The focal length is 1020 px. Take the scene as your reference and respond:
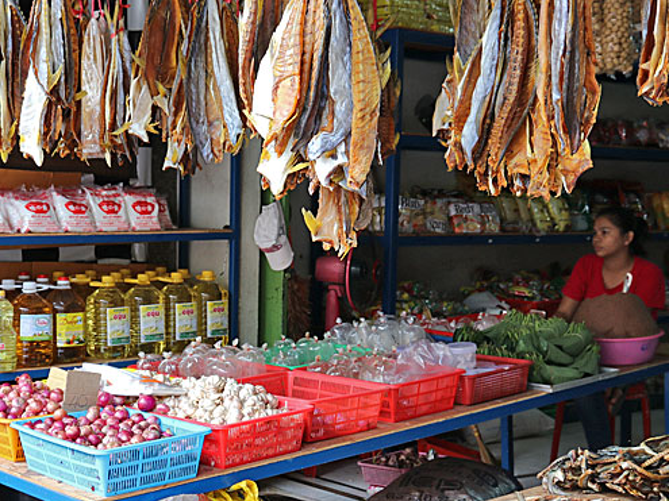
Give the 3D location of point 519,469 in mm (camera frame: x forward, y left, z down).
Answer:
(6076, -1082, 1287)

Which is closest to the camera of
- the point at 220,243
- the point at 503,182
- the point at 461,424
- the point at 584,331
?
the point at 503,182

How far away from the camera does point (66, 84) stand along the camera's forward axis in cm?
349

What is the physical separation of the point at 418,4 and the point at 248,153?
139 cm

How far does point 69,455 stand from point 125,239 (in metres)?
2.21

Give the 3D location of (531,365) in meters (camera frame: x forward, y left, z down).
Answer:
(4.42, -0.83, 0.49)

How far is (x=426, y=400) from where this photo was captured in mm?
3809

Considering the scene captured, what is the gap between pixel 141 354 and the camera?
4100mm

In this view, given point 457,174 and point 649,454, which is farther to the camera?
point 457,174

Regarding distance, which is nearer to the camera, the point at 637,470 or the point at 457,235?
the point at 637,470

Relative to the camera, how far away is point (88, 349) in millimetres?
4880

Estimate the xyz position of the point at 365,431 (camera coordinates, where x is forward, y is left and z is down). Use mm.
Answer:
(3588, -108, 636)

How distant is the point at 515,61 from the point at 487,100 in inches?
4.6

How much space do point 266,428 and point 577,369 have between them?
71.7 inches

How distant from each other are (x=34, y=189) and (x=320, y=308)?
2.05 meters

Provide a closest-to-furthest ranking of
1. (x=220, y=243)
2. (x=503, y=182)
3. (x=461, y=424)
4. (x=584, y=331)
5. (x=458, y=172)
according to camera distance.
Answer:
(x=503, y=182) < (x=461, y=424) < (x=584, y=331) < (x=220, y=243) < (x=458, y=172)

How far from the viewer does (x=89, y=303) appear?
16.0ft

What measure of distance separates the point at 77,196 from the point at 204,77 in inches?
70.5

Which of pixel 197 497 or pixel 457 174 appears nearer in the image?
pixel 197 497

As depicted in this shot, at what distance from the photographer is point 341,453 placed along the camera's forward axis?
340 centimetres

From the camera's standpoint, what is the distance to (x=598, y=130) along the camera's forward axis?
7526mm

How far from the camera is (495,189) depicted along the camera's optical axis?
294cm

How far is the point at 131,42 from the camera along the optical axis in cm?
559
